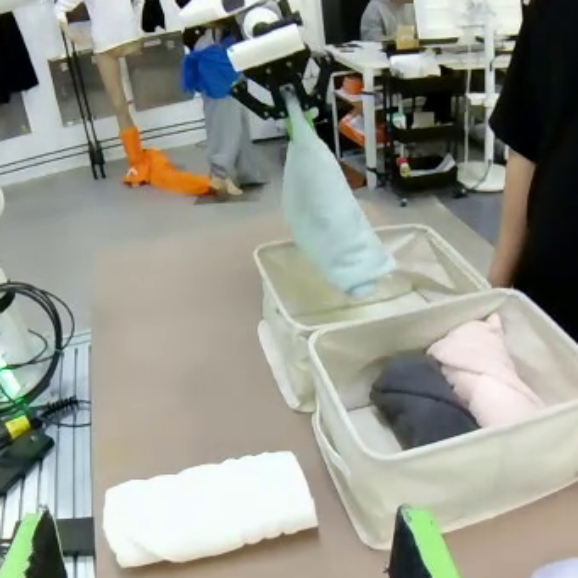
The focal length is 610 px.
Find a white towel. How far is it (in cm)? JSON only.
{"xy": [207, 511], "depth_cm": 60.3}
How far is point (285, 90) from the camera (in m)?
0.682
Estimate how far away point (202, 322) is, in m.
0.985
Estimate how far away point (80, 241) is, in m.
3.379
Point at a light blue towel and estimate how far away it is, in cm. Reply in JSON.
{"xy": [336, 236], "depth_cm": 71.0}
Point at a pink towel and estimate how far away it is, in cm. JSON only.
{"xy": [475, 358], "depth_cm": 69.5}
